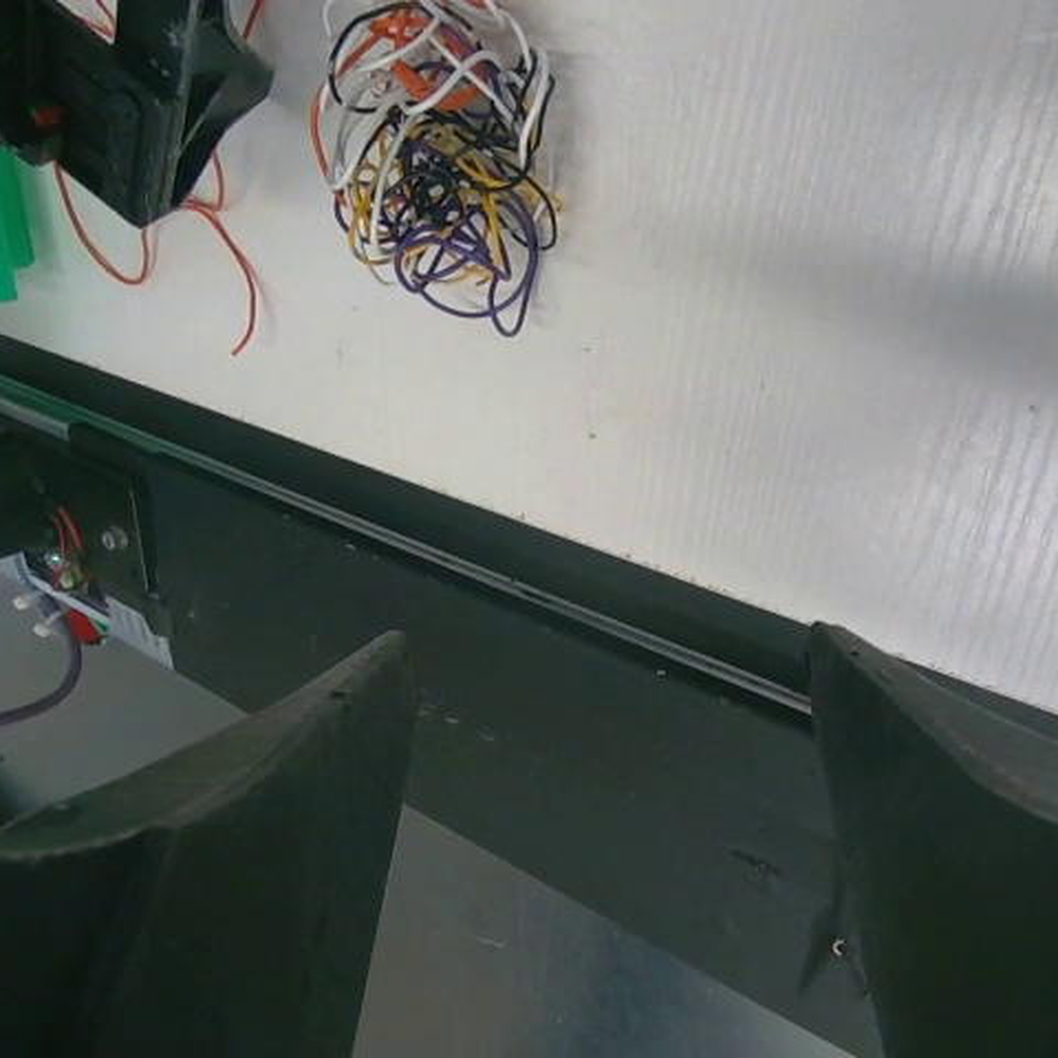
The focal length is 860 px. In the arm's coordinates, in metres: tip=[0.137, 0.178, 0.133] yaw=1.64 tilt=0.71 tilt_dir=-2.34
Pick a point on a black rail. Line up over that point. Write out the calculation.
Black rail: at (463, 640)
Spot straight below the gripper: (832, 462)
Error right in the picture ~ -0.145 m
Error up in the picture ~ -0.094 m
Picture right, in the arm's axes = (cos(yaw), sin(yaw)) = (cos(1.64), sin(1.64)) = (-0.069, 0.998)
Picture up, in the arm's axes = (-sin(yaw), cos(yaw)) = (-0.998, -0.069)
Move = error right * picture right + error up * picture up = -0.145 * (-0.069, 0.998) + (-0.094) * (-0.998, -0.069) = (0.104, -0.138) m
Target = tip + move = (0.137, 0.178) + (0.104, -0.138) = (0.241, 0.040) m
Length of the move = sqrt(0.104**2 + (-0.138)**2) = 0.173 m
Lined up before moving (within 0.02 m)? 0.173 >= 0.02, so no
